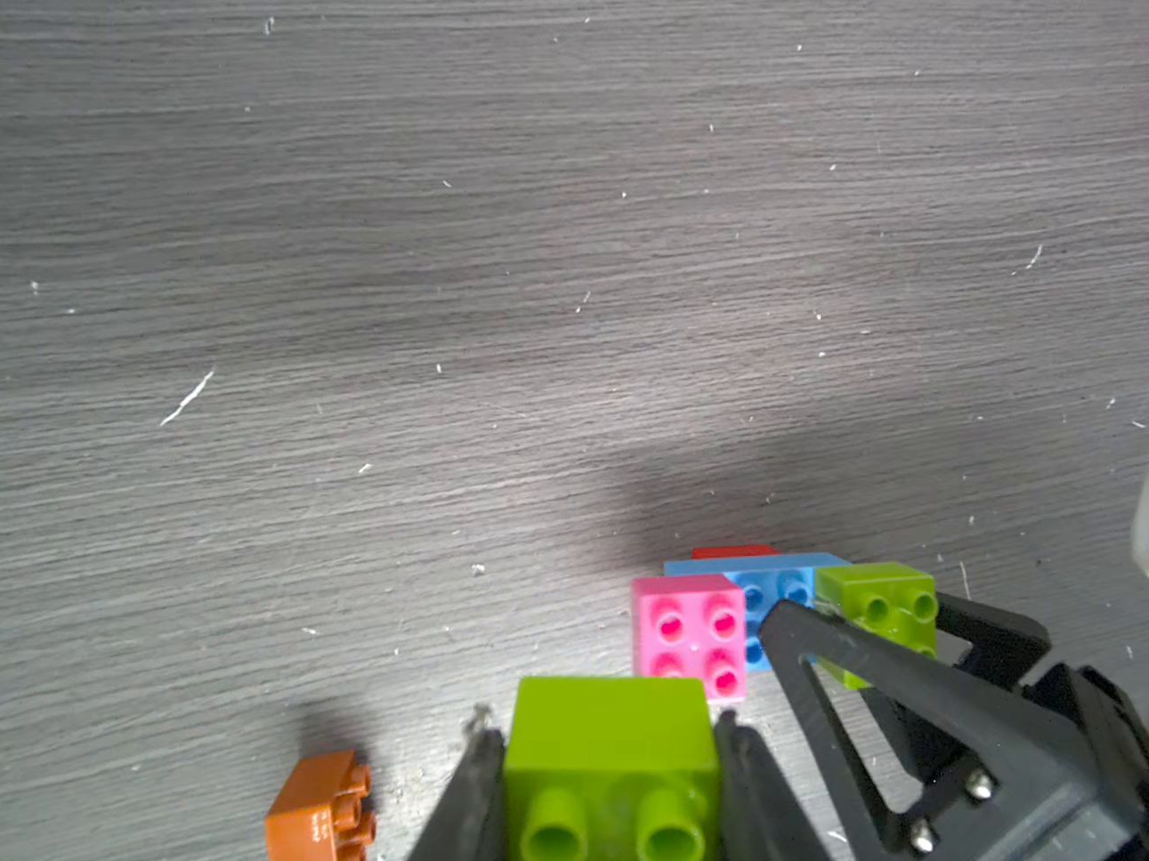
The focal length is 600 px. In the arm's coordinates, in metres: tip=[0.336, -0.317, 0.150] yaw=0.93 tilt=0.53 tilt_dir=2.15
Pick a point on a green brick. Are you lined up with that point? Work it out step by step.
Green brick: at (609, 757)
Where the gripper would land: (603, 767)
Offset right in the image ≈ -0.003 m
Offset up in the image ≈ 0.009 m
Image right, in the arm's axes = (cos(yaw), sin(yaw)) = (cos(0.93), sin(0.93)) = (0.598, 0.802)
Image up, in the arm's axes = (-sin(yaw), cos(yaw)) = (-0.802, 0.598)
Move = offset right × image right + offset up × image up = -0.003 × (0.598, 0.802) + 0.009 × (-0.802, 0.598) = (-0.009, 0.003) m
New position = tip + move = (0.336, -0.317) + (-0.009, 0.003) = (0.327, -0.314) m
Length of the move = √((-0.009)² + 0.003²) = 0.009 m
Lined up (within 0.02 m)? 0.009 < 0.02, so yes
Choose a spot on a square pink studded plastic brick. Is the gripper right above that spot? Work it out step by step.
Square pink studded plastic brick: at (686, 613)
Where the gripper would land: (603, 767)
Offset right in the image ≈ 0.038 m
Offset up in the image ≈ 0.004 m
Image right, in the arm's axes = (cos(yaw), sin(yaw)) = (cos(0.93), sin(0.93)) = (0.598, 0.802)
Image up, in the arm's axes = (-sin(yaw), cos(yaw)) = (-0.802, 0.598)
Move = offset right × image right + offset up × image up = 0.038 × (0.598, 0.802) + 0.004 × (-0.802, 0.598) = (0.020, 0.033) m
New position = tip + move = (0.336, -0.317) + (0.020, 0.033) = (0.356, -0.284) m
Length of the move = √(0.020² + 0.033²) = 0.039 m
Lined up (within 0.02 m)? 0.039 ≥ 0.02, so no
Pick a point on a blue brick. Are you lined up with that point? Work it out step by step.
Blue brick: at (775, 579)
Where the gripper would land: (603, 767)
Offset right in the image ≈ 0.077 m
Offset up in the image ≈ 0.006 m
Image right, in the arm's axes = (cos(yaw), sin(yaw)) = (cos(0.93), sin(0.93)) = (0.598, 0.802)
Image up, in the arm's axes = (-sin(yaw), cos(yaw)) = (-0.802, 0.598)
Move = offset right × image right + offset up × image up = 0.077 × (0.598, 0.802) + 0.006 × (-0.802, 0.598) = (0.041, 0.065) m
New position = tip + move = (0.336, -0.317) + (0.041, 0.065) = (0.377, -0.252) m
Length of the move = √(0.041² + 0.065²) = 0.077 m
Lined up (within 0.02 m)? 0.077 ≥ 0.02, so no
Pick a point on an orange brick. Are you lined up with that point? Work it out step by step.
Orange brick: at (318, 820)
Where the gripper would land: (603, 767)
Offset right in the image ≈ -0.069 m
Offset up in the image ≈ -0.059 m
Image right, in the arm's axes = (cos(yaw), sin(yaw)) = (cos(0.93), sin(0.93)) = (0.598, 0.802)
Image up, in the arm's axes = (-sin(yaw), cos(yaw)) = (-0.802, 0.598)
Move = offset right × image right + offset up × image up = -0.069 × (0.598, 0.802) + (-0.059) × (-0.802, 0.598) = (0.006, -0.091) m
New position = tip + move = (0.336, -0.317) + (0.006, -0.091) = (0.342, -0.408) m
Length of the move = √(0.006² + (-0.091)²) = 0.091 m
Lined up (within 0.02 m)? 0.091 ≥ 0.02, so no
